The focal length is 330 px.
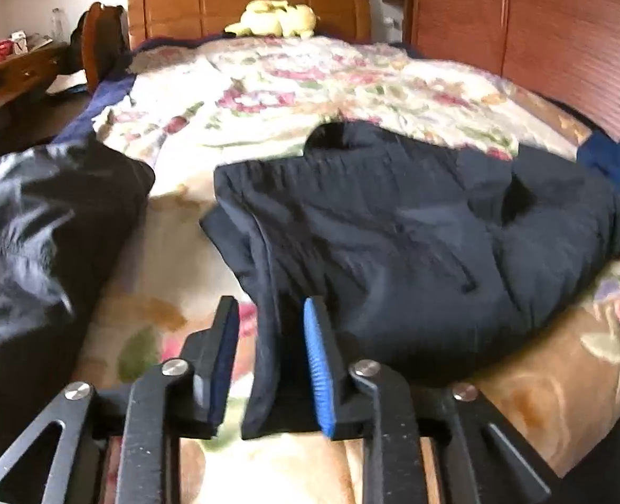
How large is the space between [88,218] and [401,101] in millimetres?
702

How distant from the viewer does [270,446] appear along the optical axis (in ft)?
0.51

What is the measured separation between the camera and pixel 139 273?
0.26 meters

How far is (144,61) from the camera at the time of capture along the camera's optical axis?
1090 millimetres

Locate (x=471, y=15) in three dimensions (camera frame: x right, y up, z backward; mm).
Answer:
(751, 1000, -1019)

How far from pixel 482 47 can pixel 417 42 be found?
1.575 ft

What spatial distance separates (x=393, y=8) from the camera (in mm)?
1642

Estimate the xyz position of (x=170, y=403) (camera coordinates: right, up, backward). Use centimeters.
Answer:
(-3.1, -3.6, -6.5)

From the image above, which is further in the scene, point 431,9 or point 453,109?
point 431,9

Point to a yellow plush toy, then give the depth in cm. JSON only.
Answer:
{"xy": [274, 18], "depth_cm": 128.2}

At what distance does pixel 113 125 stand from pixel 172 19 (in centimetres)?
123.9

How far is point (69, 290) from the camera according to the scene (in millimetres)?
173

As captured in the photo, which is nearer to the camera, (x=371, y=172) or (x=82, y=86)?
(x=371, y=172)

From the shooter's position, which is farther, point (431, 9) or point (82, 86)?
point (431, 9)

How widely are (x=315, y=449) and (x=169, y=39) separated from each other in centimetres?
171.9

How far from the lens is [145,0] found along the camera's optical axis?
1171mm

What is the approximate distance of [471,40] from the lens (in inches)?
42.77

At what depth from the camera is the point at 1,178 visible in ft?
0.56
